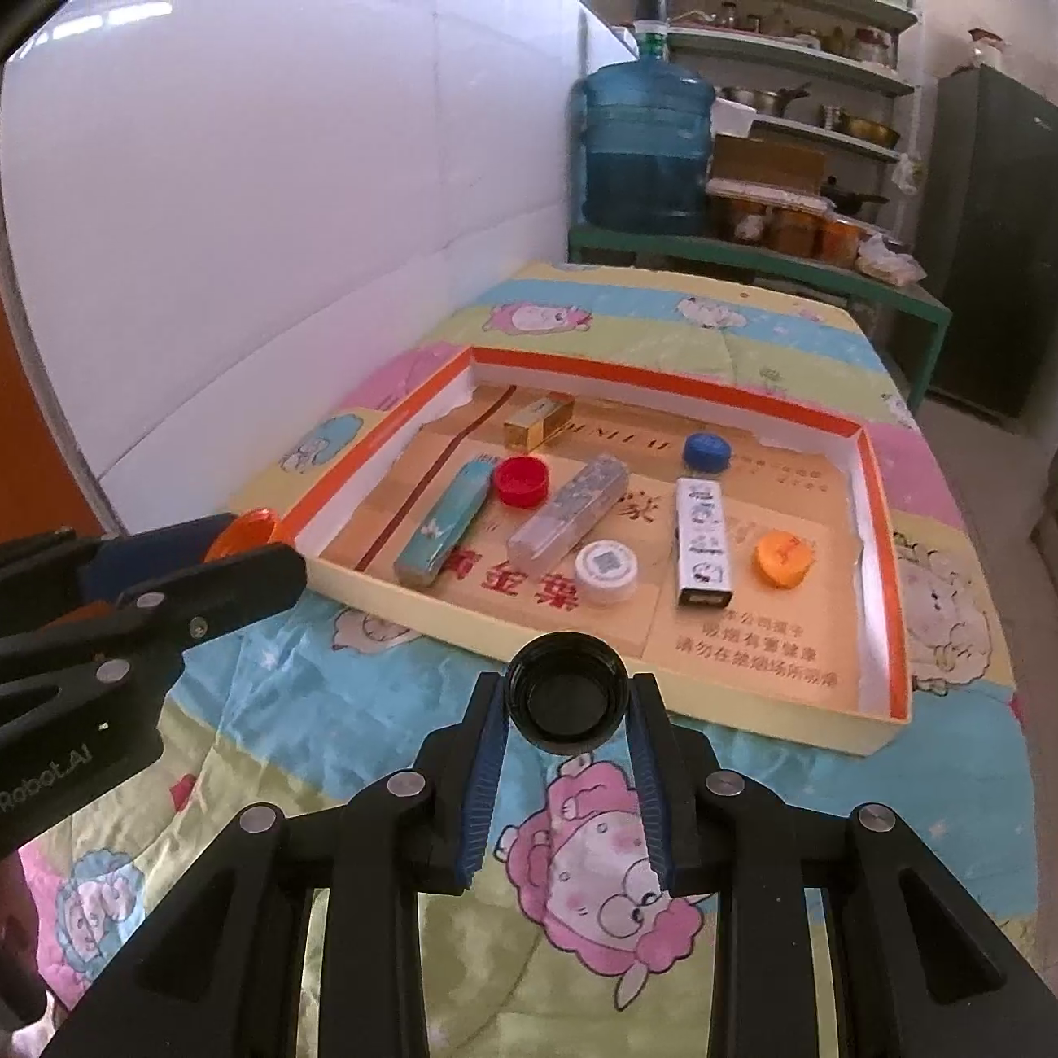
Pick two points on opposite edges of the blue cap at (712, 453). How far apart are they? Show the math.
Actual span ≈ 3.1 cm
Endpoints: (682, 453), (732, 453)
Span in the image = 732 - 682 = 50 px
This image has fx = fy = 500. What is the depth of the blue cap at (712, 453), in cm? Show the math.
Depth = focal length * actual span / span in the image = 500 * 3.1 / 50 = 31.0 cm
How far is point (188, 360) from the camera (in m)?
0.229
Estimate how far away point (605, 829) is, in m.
0.162
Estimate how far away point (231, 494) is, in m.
0.295
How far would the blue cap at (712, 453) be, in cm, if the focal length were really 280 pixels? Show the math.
Depth = focal length * actual span / span in the image = 280 * 3.1 / 50 = 17.4 cm
